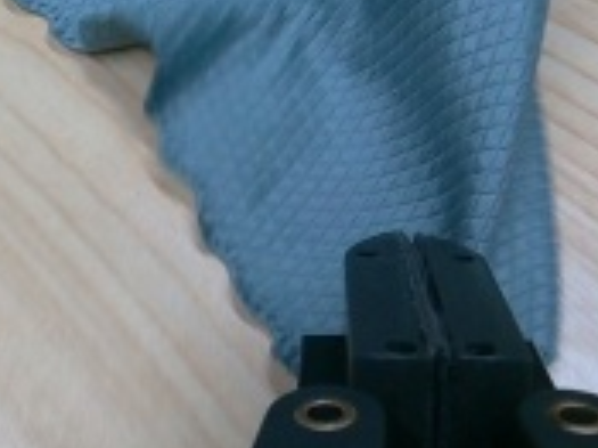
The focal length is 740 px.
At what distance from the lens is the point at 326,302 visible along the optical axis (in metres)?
0.102

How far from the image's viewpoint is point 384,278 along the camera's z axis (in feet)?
0.301

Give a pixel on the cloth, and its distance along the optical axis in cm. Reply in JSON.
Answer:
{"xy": [343, 53], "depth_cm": 12.9}

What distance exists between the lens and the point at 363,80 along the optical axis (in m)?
0.125

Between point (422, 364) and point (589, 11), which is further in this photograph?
point (589, 11)

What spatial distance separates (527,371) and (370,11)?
0.077 metres

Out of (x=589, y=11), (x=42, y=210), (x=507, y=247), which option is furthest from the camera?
(x=589, y=11)

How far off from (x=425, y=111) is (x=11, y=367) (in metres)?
0.075

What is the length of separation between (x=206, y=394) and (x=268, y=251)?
0.083ft

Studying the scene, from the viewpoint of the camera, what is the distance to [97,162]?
0.134m

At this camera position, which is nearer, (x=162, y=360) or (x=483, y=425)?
(x=483, y=425)

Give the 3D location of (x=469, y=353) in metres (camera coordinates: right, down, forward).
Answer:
(0.018, 0.014, 0.077)

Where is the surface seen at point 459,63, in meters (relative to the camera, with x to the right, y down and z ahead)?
(0.024, -0.023, 0.109)

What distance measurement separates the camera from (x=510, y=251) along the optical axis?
0.353ft

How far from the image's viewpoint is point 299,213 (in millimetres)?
111

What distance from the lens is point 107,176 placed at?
0.132 m

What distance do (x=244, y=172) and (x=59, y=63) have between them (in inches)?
2.00

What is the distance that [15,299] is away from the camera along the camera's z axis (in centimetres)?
12.1
